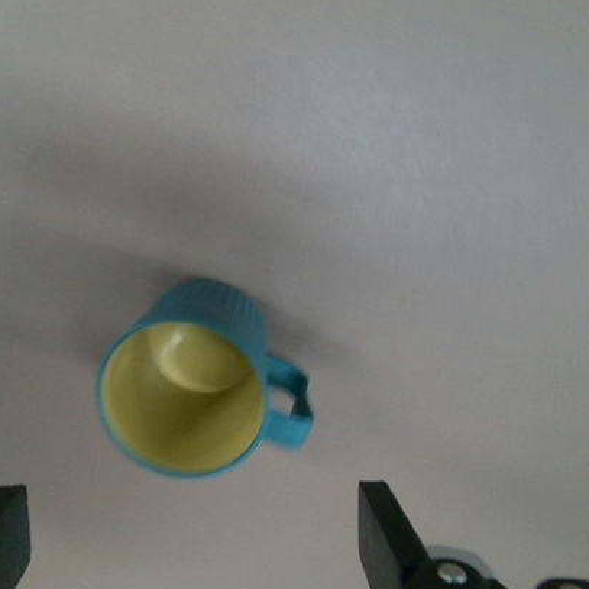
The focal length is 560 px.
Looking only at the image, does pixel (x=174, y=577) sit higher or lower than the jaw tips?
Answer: lower
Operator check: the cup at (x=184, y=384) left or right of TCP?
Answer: left
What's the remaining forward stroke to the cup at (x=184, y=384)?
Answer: around 18.4 cm
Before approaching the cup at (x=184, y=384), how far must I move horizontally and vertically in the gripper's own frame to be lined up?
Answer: left 1.6 cm, down 2.1 cm
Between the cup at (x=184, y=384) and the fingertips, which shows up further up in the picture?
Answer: the cup at (x=184, y=384)
